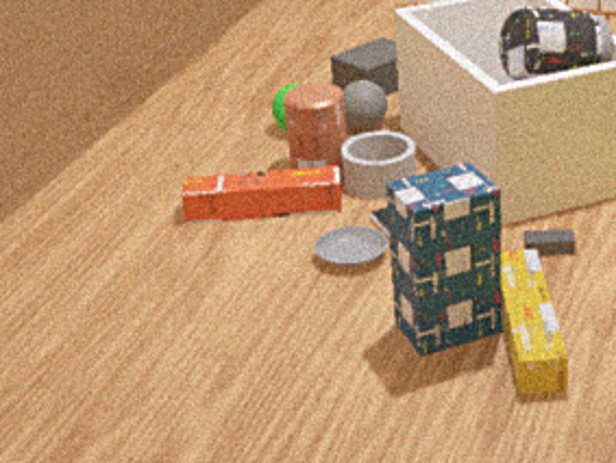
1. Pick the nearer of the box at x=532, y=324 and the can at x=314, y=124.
the box
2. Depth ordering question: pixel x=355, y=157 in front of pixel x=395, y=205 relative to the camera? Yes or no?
no
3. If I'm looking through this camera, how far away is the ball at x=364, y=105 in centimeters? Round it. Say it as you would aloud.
one hundred fifty-seven centimetres
